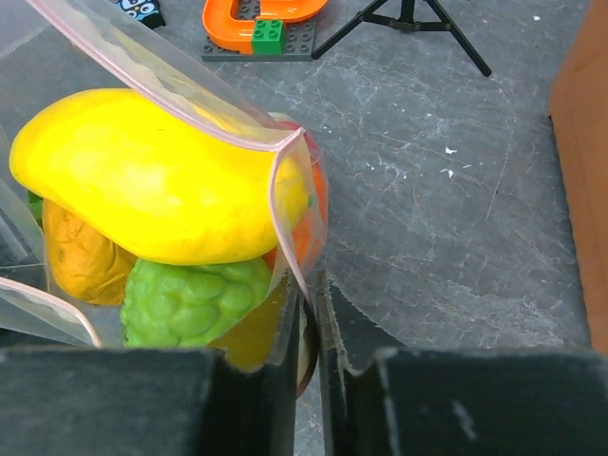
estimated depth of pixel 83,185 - 14.9 cm.
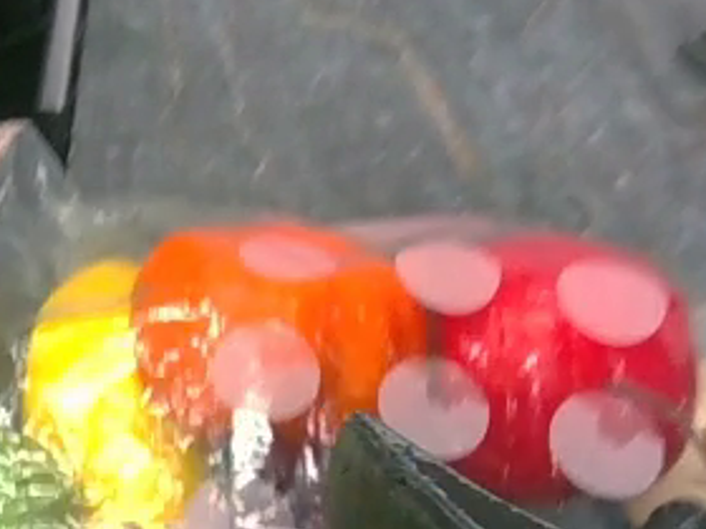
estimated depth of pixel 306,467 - 26.1 cm.
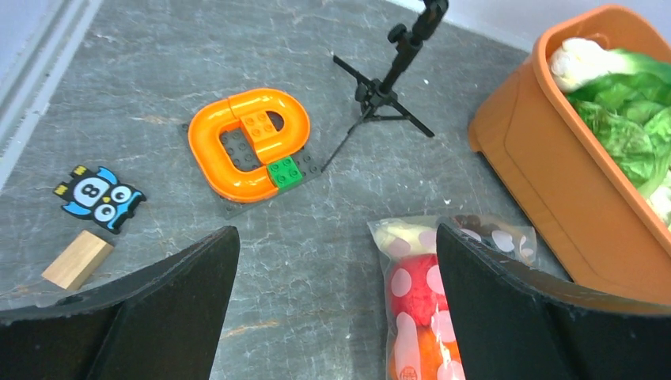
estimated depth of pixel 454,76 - 57.0 cm.
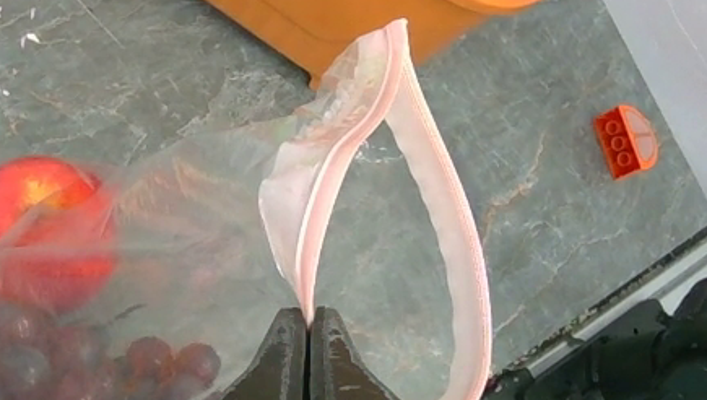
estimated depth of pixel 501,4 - 39.6 cm.
